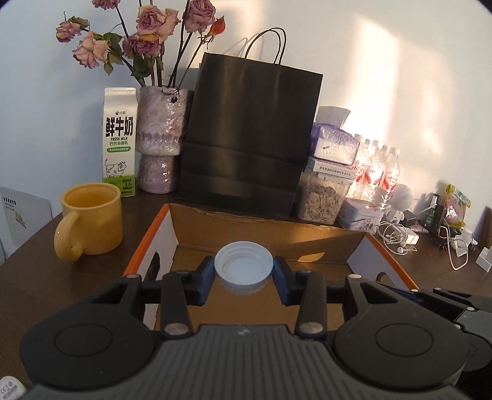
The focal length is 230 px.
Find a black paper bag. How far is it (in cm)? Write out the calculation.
Location: (251, 138)
Edge pixels: (186, 125), (309, 147)
Apparent size = √((309 - 186)² + (147 - 125)²) = 125 px
Real size ≈ 25.7 cm
Distance from the camera = focal length · real size / apparent size = 230 · 25.7 / 125 = 47.3 cm
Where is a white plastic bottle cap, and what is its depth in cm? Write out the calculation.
Location: (243, 267)
Edge pixels: (214, 263), (273, 263)
Apparent size = 273 - 214 = 59 px
Real size ≈ 3.4 cm
Distance from the camera = focal length · real size / apparent size = 230 · 3.4 / 59 = 13.3 cm
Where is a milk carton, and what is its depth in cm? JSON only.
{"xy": [119, 142], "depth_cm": 40.1}
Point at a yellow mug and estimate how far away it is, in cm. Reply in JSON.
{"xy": [91, 220], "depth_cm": 25.2}
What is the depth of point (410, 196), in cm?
55.4
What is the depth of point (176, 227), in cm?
32.7
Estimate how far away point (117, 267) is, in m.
0.268
